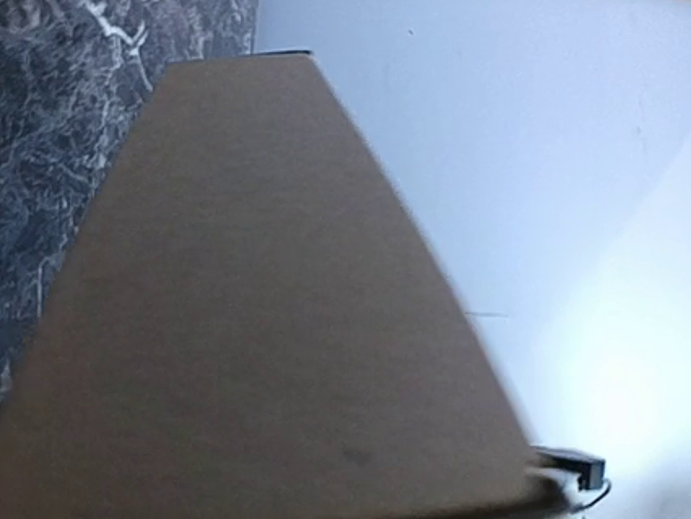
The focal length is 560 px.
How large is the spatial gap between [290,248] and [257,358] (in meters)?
0.022

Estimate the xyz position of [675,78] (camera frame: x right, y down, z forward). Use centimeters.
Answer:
(56.7, -31.5, 81.3)

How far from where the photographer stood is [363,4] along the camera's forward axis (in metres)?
0.817

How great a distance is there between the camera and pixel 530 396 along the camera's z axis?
823 millimetres

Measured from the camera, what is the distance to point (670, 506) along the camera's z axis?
82.3cm

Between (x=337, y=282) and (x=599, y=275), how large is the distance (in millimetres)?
847

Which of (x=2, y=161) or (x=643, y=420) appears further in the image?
(x=643, y=420)

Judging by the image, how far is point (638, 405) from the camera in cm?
82.2

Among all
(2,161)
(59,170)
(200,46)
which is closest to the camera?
(2,161)

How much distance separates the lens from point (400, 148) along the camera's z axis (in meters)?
0.819

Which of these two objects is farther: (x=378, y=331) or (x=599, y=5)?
(x=599, y=5)

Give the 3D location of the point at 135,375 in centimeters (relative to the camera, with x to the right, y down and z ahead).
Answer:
(-2.3, 1.3, 5.8)

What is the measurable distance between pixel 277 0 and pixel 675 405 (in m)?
0.935

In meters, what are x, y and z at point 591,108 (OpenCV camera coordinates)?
(0.393, -0.245, 0.816)

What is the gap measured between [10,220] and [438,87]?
0.705 metres

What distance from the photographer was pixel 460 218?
820mm

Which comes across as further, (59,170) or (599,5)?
(599,5)

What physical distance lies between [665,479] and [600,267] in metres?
0.403

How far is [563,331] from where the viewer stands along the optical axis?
0.821 meters

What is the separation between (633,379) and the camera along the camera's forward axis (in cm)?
82.1

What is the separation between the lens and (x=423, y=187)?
2.688 feet

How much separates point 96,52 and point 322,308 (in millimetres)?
298

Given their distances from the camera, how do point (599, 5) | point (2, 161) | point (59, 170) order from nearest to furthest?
point (2, 161) < point (59, 170) < point (599, 5)
